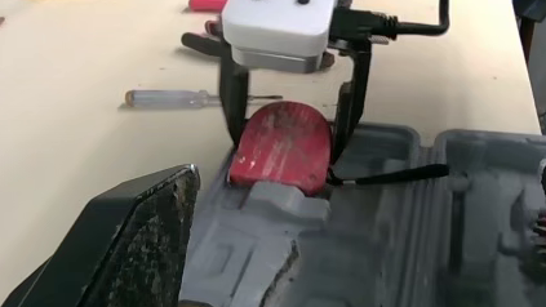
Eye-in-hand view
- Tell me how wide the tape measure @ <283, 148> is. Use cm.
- It's about 5.8 centimetres across.
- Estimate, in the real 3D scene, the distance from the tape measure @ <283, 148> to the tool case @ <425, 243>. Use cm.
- Straight line: 10.7 centimetres.
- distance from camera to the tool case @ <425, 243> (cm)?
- Estimated at 26.0 centimetres.
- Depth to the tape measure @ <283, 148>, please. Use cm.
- Roughly 31.8 centimetres from the viewpoint.
